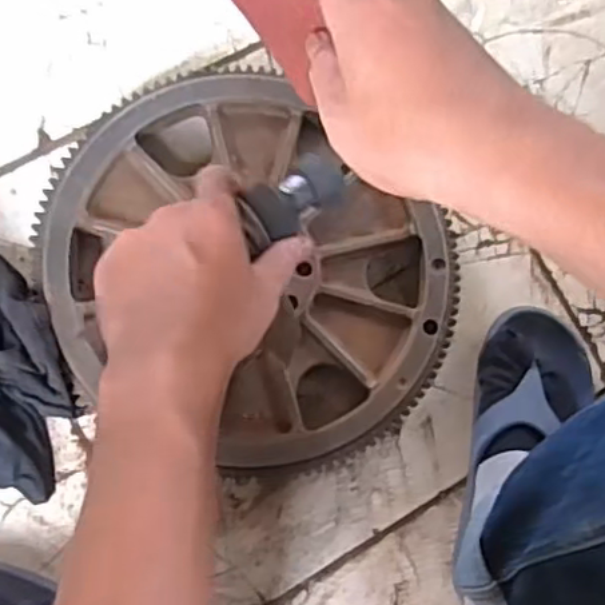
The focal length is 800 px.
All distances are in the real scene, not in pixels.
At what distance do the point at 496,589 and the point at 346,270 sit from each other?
276 millimetres

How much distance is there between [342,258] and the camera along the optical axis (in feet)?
2.143

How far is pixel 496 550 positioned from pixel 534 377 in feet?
0.537

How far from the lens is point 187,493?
301 millimetres

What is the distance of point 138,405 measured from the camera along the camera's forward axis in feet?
1.076

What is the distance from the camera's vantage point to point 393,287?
0.688 m

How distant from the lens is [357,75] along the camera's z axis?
0.299 metres

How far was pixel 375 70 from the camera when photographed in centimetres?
29.5

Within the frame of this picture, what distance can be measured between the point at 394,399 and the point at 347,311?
0.079 m

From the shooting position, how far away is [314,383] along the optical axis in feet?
2.139

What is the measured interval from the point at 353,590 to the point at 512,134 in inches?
18.36

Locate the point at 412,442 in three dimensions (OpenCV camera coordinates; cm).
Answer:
(9.4, 12.0, 65.7)

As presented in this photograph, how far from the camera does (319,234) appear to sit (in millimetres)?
646

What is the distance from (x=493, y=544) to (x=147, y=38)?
492mm

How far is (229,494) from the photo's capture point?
0.650 m

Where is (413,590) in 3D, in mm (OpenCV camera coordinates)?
(94, 241, 637)

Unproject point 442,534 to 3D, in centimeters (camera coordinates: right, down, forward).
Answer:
(11.9, 19.6, 64.2)
